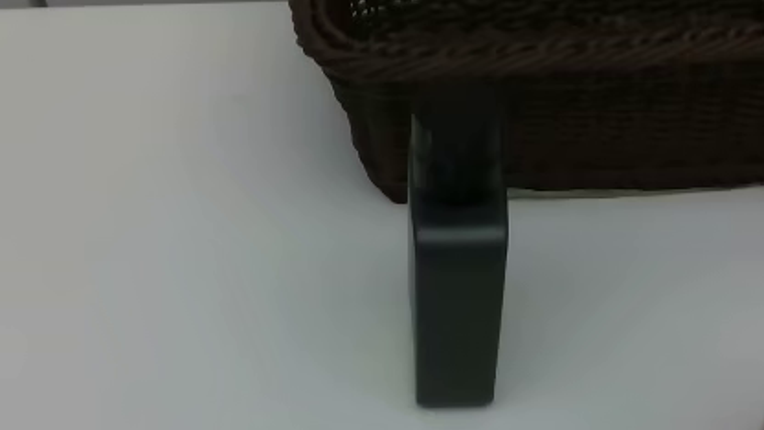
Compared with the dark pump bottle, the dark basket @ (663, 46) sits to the right in the photo.
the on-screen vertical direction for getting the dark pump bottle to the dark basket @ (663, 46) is up
